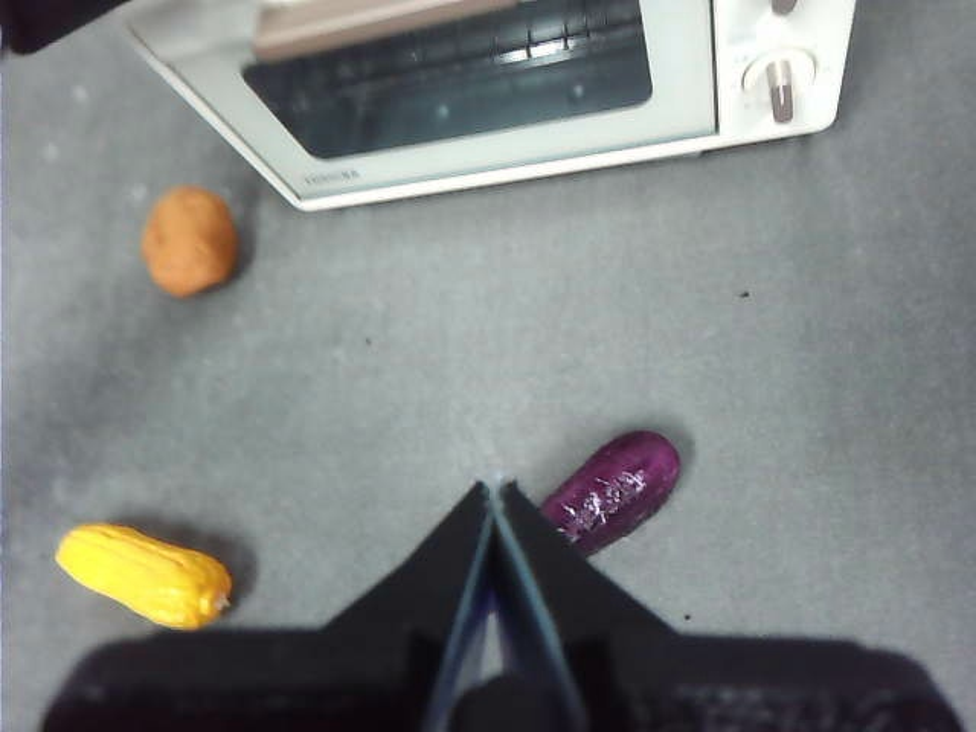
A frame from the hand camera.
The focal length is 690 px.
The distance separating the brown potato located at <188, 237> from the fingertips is 446 millimetres.
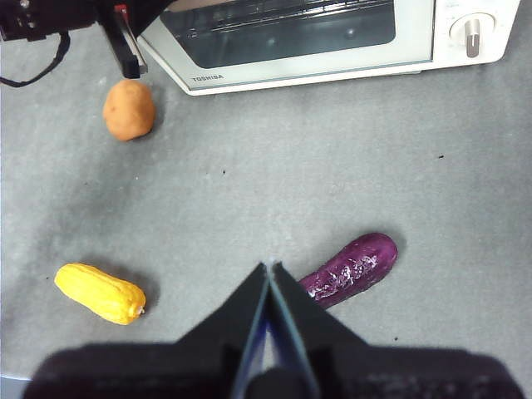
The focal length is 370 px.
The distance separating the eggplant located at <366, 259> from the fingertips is 218 millimetres.
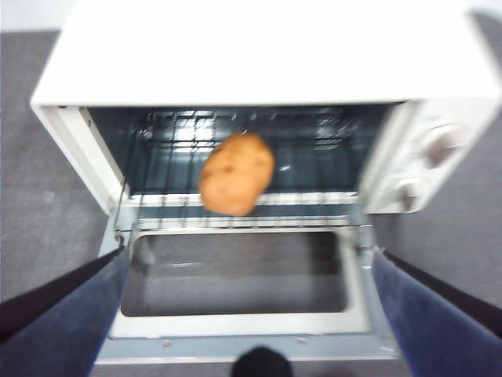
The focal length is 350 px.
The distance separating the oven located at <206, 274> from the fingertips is 278 millimetres.
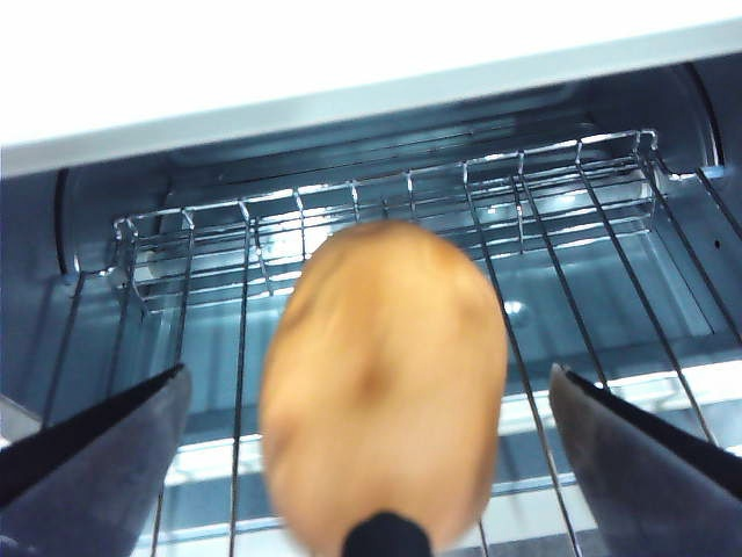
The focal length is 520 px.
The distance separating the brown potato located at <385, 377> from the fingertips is 24 millimetres.
